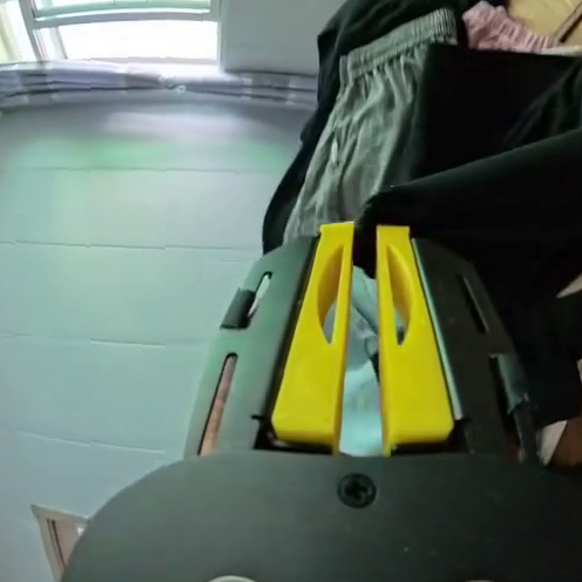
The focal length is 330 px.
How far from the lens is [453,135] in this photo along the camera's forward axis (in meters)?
0.392

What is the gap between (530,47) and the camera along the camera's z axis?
33.2cm

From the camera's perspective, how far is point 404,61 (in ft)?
1.607

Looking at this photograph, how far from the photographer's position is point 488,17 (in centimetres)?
36.5

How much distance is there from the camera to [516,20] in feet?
1.179

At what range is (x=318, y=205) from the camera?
0.683 meters

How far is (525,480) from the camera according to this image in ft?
0.149

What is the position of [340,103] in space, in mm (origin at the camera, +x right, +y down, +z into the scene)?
(103, -427, 673)

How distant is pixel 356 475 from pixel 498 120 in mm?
489

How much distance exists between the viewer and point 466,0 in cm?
40.3

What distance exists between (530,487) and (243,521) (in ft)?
0.165

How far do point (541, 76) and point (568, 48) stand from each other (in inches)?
2.69

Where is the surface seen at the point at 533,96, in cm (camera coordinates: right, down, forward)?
(33.9, -27.0, 32.8)

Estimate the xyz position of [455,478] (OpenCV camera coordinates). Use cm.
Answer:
(2.7, 3.4, 4.9)

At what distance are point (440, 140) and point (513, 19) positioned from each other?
0.307 metres

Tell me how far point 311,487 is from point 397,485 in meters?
0.015

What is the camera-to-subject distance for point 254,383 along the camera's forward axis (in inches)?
2.97
